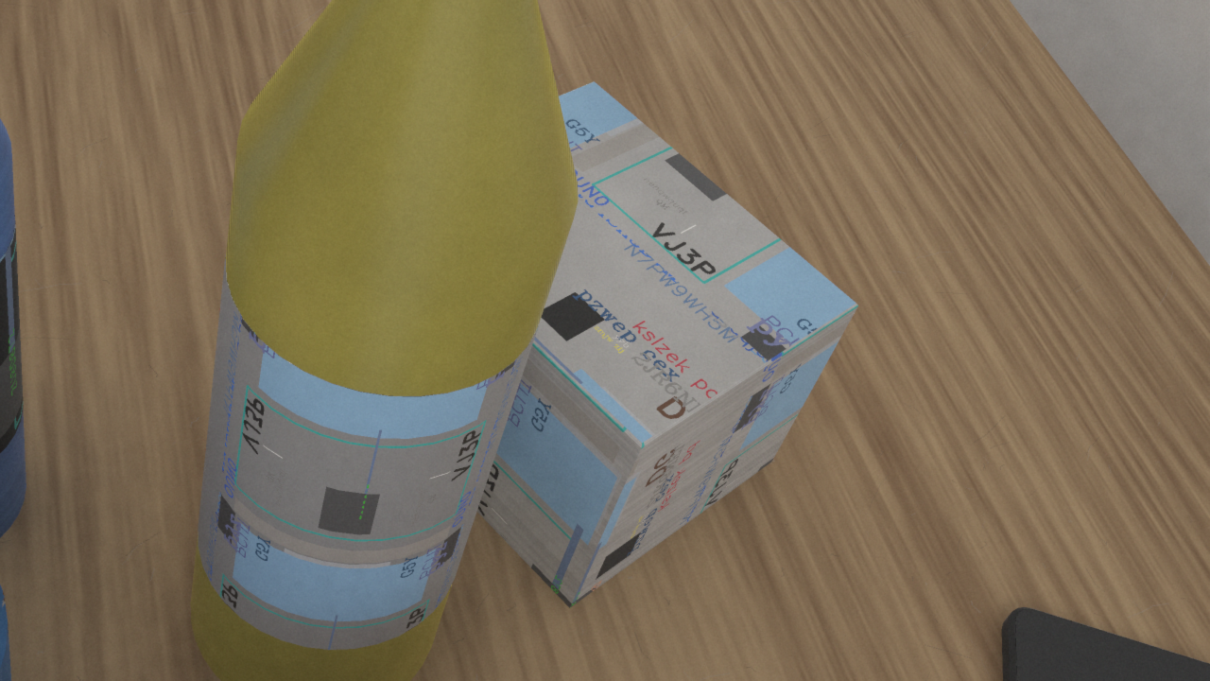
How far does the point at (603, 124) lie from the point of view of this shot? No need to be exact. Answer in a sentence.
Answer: I'd estimate 51 cm.
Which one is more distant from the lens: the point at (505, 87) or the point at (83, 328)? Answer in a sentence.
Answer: The farther one is the point at (83, 328).
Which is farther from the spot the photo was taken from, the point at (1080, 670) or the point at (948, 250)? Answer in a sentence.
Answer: The point at (948, 250) is farther.
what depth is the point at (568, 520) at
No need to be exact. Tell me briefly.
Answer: Close to 46 cm.
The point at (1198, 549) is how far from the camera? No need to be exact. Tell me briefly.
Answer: 57 cm.
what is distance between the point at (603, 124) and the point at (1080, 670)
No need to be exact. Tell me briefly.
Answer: approx 25 cm
